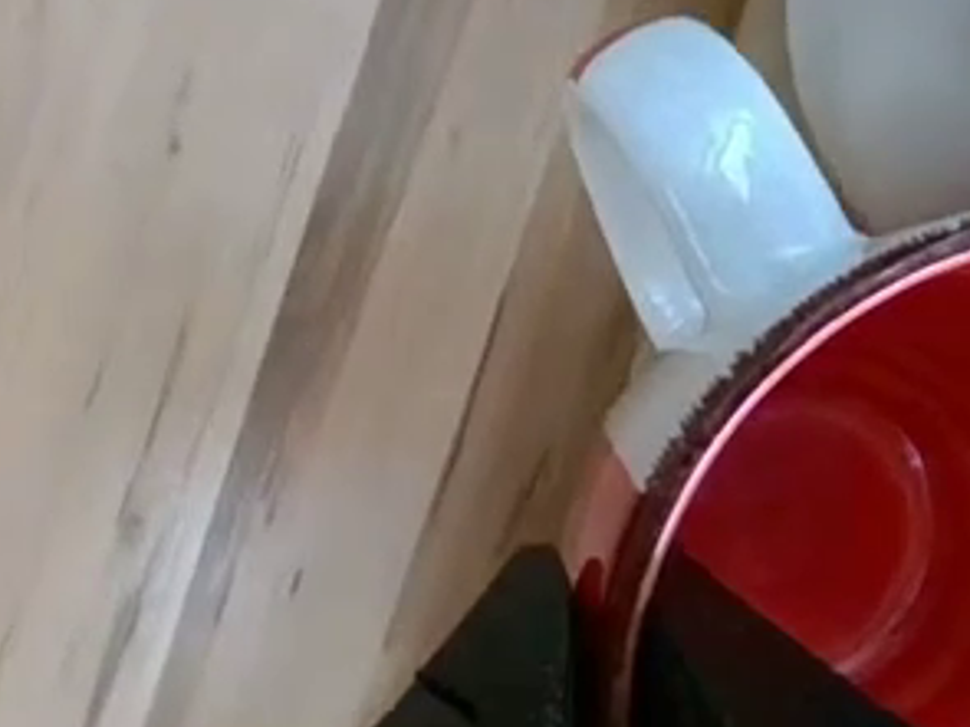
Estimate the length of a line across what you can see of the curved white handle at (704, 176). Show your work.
Real size ≈ 2.1 cm
Edges: (605, 236), (791, 124)
Size in pixels = √((791 − 605)² + (236 − 124)²) = 217 px
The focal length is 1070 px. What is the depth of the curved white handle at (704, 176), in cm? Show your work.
Depth = focal length × real size / size in pixels = 1070 × 2.1 / 217 = 10.4 cm
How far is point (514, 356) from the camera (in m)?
0.235
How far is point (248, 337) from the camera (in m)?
0.227
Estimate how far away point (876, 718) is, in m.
0.070
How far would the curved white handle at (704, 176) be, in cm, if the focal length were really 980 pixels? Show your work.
Depth = focal length × real size / size in pixels = 980 × 2.1 / 217 = 9.5 cm
